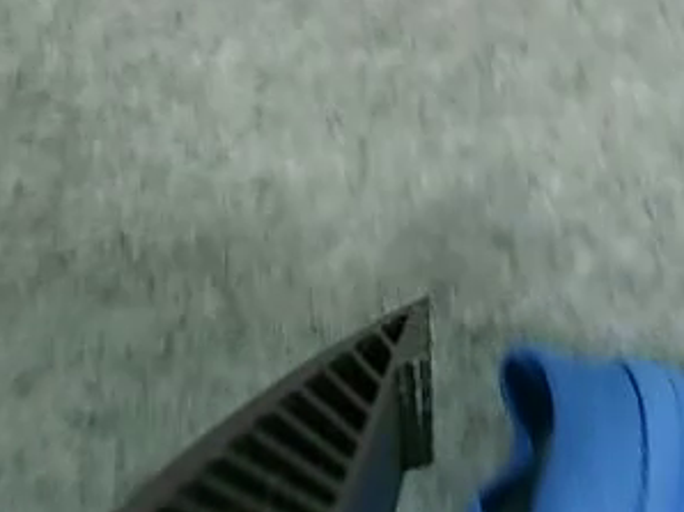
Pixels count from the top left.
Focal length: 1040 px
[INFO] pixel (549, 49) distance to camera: 0.208 m
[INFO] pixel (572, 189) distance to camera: 0.200 m
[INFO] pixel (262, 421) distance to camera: 0.108 m
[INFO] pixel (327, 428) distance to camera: 0.111 m
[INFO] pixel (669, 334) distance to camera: 0.190 m
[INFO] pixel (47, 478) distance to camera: 0.204 m
